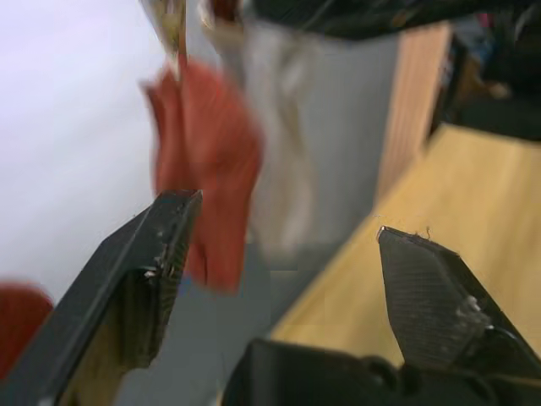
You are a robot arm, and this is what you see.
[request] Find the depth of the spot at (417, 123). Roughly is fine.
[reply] about 42cm
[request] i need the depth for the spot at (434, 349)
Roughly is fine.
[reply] about 7cm
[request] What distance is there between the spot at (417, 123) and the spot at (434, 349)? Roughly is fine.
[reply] about 40cm
